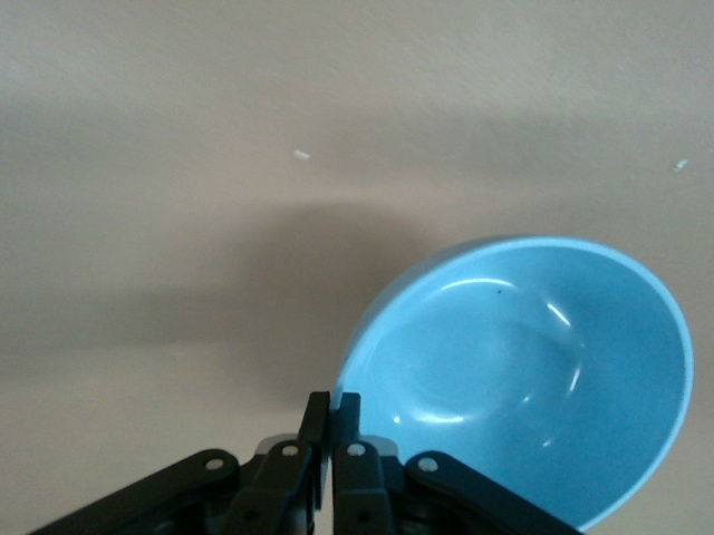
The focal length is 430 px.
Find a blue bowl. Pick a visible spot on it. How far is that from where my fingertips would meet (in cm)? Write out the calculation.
Where the fingertips would meet: pixel (333, 435), depth ≈ 16.4 cm
Blue bowl: pixel (531, 359), depth ≈ 19.7 cm
Ahead = object depth − fingertip depth = 19.7 − 16.4 = 3.3 cm
Right of the fingertips ≈ 8.9 cm
Down from the fingertips ≈ -2.2 cm
Straight-line distance = √(ahead² + right² + down²) = √(3.3² + 8.9² + (-2.2)²) = 9.7 cm
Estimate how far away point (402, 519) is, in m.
0.11
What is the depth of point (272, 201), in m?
0.22
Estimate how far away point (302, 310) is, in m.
0.24
